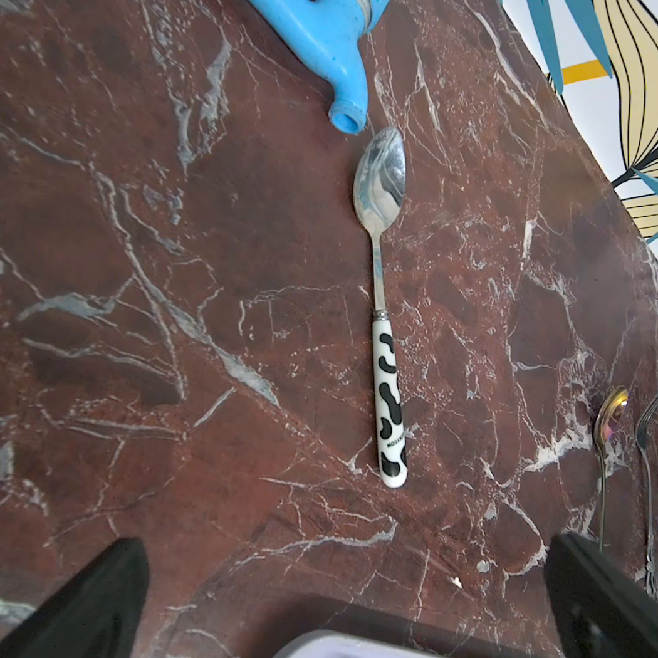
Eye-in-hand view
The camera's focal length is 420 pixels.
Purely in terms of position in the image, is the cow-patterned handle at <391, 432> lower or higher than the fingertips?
higher
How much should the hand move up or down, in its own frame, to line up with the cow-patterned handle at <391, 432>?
down 6.3cm
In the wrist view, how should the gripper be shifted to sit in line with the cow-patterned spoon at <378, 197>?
right 1.8cm, up 3.7cm
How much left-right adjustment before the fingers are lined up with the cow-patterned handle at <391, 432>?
right 2.4cm
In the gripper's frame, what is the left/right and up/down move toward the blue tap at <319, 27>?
left 1.3cm, up 11.2cm
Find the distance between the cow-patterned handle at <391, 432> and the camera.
22.0cm
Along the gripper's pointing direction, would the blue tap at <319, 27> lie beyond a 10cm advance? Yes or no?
yes
